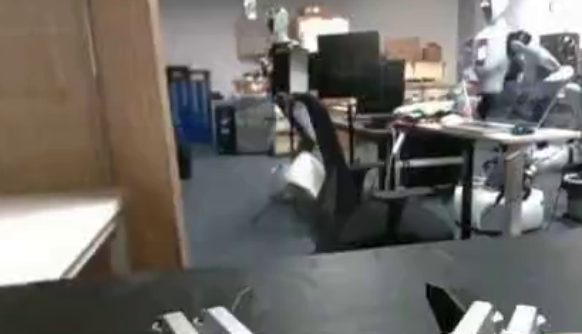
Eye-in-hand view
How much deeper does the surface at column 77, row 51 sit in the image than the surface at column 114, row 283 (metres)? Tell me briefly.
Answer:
Roughly 0.72 m.
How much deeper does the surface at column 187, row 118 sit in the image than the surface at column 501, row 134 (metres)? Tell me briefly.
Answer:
Roughly 5.49 m.
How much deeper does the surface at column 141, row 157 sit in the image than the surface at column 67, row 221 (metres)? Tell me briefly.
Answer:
Roughly 0.22 m.
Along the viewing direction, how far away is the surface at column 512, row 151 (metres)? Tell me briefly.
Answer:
It's 1.70 m away.
